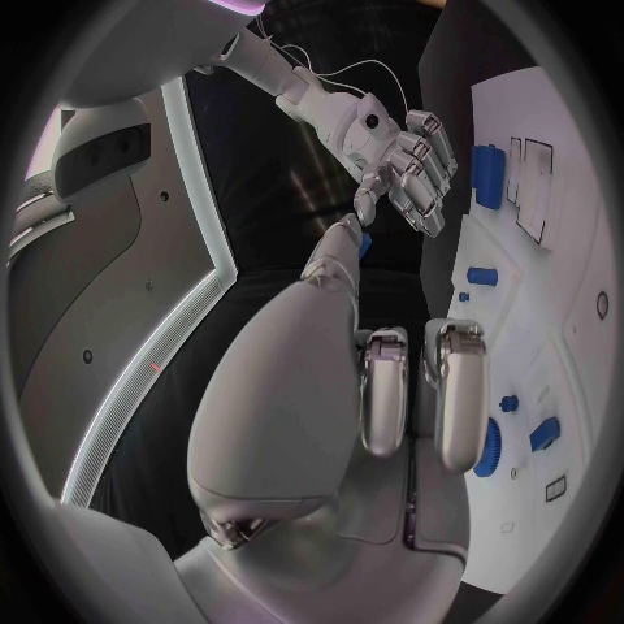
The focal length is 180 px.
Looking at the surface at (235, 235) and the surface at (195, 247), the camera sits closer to the surface at (195, 247).
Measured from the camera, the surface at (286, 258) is 1.47m away.
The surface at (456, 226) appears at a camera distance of 0.27m.
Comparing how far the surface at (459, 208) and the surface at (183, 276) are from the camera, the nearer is the surface at (459, 208).
